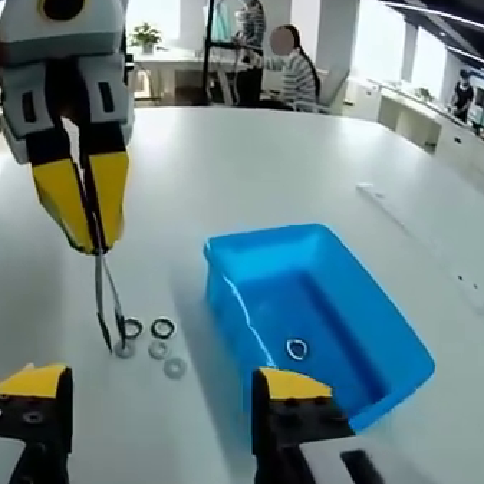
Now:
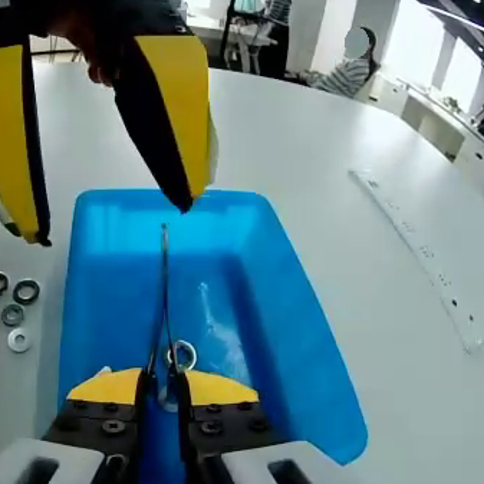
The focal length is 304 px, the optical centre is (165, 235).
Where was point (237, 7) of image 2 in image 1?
[214, 38]
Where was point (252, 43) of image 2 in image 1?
[231, 71]
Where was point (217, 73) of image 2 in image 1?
[222, 112]
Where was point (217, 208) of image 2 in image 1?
[295, 239]
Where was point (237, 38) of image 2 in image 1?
[215, 67]
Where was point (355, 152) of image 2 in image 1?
[357, 170]
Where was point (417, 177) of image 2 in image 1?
[410, 180]
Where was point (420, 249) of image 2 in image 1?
[425, 242]
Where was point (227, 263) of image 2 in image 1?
[303, 278]
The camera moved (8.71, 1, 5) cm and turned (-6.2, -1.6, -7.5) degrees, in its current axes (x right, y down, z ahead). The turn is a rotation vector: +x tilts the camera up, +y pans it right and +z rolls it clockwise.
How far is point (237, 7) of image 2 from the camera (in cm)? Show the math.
Same point in image 1: (214, 38)
Lens distortion: too large to triangulate
Estimated depth ≈ 140.1 cm
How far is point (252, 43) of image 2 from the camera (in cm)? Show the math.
Same point in image 1: (231, 71)
Lens distortion: too large to triangulate
Estimated depth ≈ 185.9 cm
